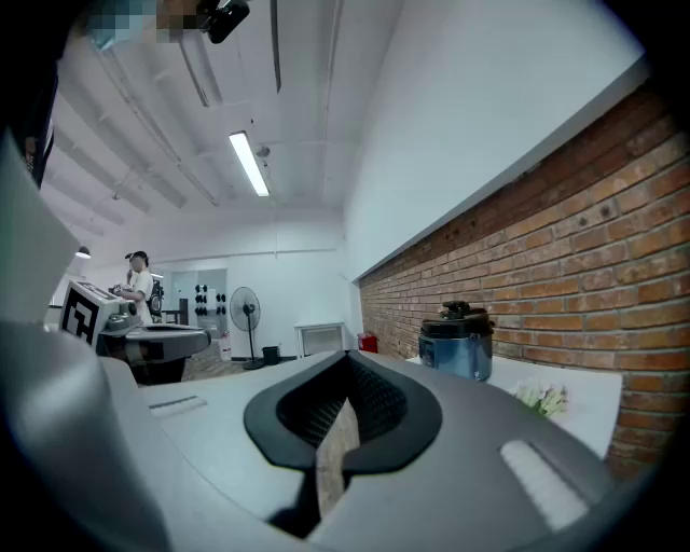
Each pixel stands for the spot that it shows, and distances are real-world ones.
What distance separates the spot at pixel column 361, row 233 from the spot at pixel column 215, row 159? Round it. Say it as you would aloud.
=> Nine feet
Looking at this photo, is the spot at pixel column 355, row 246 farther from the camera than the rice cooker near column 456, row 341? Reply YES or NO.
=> YES
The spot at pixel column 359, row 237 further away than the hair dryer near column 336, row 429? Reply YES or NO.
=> Not in this picture
